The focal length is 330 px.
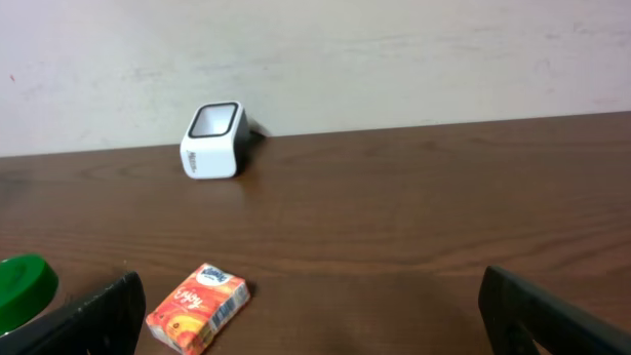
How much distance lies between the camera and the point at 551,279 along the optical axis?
28.8cm

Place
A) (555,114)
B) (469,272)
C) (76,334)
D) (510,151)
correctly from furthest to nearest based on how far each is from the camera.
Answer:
(555,114) > (510,151) > (469,272) > (76,334)

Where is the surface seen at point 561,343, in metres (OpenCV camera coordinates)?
(0.050, 0.034, 0.068)

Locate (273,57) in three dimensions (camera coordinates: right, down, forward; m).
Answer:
(-0.072, -0.204, 0.568)

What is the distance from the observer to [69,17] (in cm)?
57.2

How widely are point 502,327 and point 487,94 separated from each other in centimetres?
55.7

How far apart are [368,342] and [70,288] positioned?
1.061ft

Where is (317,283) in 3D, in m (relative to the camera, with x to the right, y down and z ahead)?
(0.002, 0.102, 0.318)

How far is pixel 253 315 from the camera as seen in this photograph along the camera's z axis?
0.30 m

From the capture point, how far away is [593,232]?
32.9cm

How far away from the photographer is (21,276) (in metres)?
0.26

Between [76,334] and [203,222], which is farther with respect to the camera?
[203,222]

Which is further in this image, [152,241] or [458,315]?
[152,241]

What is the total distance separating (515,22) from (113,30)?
65.9 centimetres

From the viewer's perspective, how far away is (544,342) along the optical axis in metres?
0.07

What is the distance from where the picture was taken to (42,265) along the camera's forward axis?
26.3 centimetres

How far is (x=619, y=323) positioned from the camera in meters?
0.25

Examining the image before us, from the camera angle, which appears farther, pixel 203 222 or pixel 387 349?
pixel 203 222

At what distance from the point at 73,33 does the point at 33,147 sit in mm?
306

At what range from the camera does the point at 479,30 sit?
20.15 inches

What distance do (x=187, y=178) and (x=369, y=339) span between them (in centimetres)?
40.0

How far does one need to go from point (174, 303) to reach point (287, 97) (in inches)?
16.25

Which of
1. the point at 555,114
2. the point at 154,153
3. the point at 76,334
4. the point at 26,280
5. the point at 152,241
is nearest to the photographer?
the point at 76,334
